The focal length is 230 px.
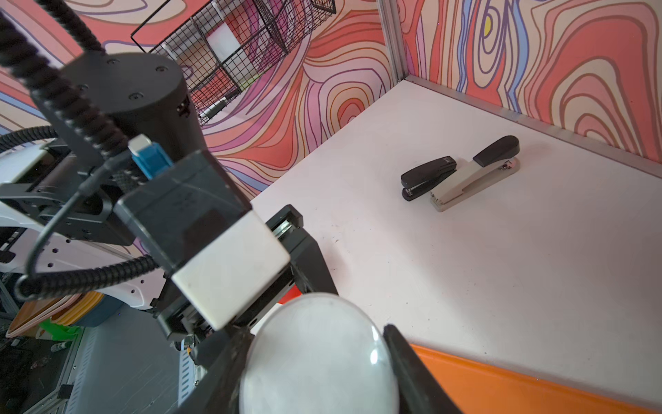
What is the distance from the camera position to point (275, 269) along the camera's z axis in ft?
0.254

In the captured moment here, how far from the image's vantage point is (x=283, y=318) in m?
0.083

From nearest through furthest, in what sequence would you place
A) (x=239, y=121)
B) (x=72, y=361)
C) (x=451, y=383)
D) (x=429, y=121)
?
(x=451, y=383), (x=429, y=121), (x=239, y=121), (x=72, y=361)

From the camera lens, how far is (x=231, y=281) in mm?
73

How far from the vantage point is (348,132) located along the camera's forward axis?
2.235 feet

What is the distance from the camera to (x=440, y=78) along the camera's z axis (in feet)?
2.021

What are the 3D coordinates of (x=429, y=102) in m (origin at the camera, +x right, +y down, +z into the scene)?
(0.280, -0.249, 0.593)

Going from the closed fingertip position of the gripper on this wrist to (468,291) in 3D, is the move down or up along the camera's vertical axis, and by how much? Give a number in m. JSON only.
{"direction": "down", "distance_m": 0.066}

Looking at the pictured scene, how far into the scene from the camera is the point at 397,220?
1.488 ft

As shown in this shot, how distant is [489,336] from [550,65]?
1.387 feet

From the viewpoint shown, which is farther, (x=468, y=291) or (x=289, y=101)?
(x=289, y=101)

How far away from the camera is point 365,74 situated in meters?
0.695

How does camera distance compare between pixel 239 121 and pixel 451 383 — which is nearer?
pixel 451 383

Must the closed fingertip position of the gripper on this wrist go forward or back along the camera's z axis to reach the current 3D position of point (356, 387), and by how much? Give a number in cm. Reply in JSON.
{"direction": "back", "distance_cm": 2.3}

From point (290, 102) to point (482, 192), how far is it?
52.2cm

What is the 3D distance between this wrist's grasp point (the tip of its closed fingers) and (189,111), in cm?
13.8

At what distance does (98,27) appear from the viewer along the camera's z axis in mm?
446

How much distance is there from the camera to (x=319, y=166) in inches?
25.76

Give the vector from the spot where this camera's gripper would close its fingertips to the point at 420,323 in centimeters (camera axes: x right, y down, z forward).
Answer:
(15.0, 11.3, 25.1)

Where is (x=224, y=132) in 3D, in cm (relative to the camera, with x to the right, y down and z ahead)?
(-26.6, -19.3, 64.7)

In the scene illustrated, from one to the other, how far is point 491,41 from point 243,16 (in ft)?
1.672

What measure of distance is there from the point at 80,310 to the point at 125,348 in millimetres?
206

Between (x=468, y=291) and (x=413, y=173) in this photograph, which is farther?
(x=413, y=173)

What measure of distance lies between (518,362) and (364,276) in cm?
22.2

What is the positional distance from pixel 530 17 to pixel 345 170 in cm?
40.6

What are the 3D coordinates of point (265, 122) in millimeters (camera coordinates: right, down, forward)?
(-158, -227, 673)

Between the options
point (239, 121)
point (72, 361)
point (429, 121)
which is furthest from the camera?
point (72, 361)
